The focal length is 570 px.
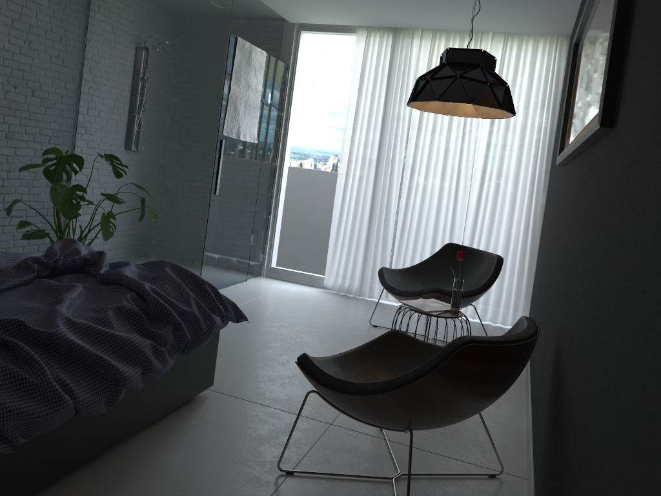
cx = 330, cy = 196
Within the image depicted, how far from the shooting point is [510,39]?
490 centimetres

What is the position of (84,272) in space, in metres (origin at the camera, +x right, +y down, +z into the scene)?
(-1.11, 0.34, 2.56)

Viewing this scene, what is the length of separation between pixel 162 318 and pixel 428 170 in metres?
3.36

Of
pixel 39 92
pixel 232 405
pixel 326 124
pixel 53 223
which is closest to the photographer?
pixel 232 405

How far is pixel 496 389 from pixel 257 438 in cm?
106

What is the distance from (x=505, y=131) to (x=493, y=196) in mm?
558

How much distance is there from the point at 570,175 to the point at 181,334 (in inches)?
69.7

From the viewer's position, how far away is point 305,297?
502cm

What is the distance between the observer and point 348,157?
527 cm

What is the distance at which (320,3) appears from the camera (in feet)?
15.3

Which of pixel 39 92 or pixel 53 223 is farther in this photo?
pixel 53 223

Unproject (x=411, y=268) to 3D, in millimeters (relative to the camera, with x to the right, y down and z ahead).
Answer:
(641, 568, 4509)

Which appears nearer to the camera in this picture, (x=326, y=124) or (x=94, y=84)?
(x=94, y=84)

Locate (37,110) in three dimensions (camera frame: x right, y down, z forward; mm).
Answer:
(-2335, -694, 4549)

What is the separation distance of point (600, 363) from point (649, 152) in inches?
16.7

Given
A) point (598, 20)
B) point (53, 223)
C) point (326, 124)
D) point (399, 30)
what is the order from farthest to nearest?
point (326, 124), point (399, 30), point (53, 223), point (598, 20)

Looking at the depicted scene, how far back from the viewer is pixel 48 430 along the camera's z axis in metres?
1.63

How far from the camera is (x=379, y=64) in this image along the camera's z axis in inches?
206

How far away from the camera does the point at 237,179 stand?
490 cm

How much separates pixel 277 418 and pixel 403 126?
3186 mm

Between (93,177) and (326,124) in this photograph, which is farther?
(326,124)

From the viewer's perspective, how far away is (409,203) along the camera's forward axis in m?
5.15

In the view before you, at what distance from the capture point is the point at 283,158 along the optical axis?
5620mm
